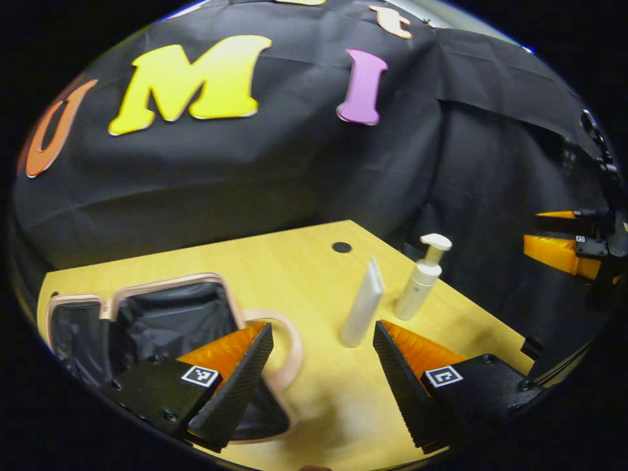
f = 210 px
**Question:** Compare the depth of the spot at pixel (360, 113) and the spot at pixel (219, 294). Which is farther?
**Answer:** spot at pixel (360, 113)

**Question:** the depth at the spot at pixel (287, 303)? Use centimeters. Number only.
**Answer:** 36.2

**Question:** is the camera less than 20 centimetres away from the spot at pixel (311, 312)
**Answer:** No

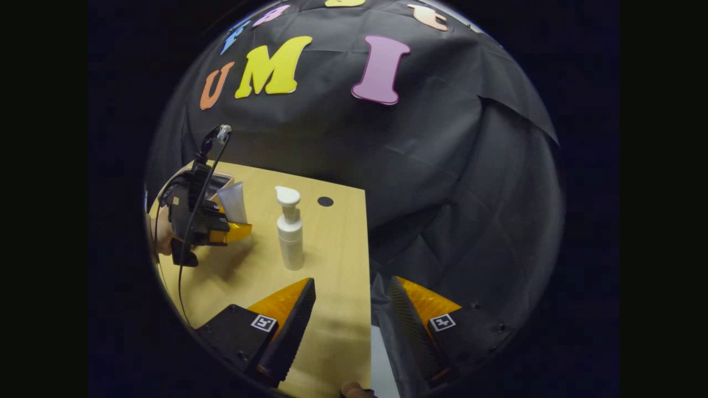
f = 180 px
**Question:** Compare the depth of the spot at pixel (316, 351) and the spot at pixel (313, 187). Which is farther?
**Answer:** spot at pixel (313, 187)

**Question:** the depth at the spot at pixel (452, 127)? Use centimeters. Number only.
**Answer:** 58.5

**Question:** is the camera less than 100 centimetres away from the spot at pixel (264, 193)
**Answer:** Yes

